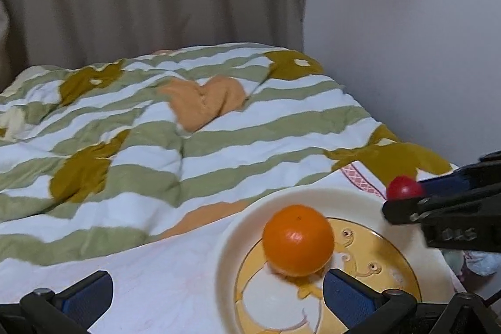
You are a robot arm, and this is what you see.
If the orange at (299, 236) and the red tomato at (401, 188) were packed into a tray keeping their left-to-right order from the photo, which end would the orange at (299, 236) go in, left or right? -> left
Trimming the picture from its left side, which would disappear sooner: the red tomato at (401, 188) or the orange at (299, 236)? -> the orange
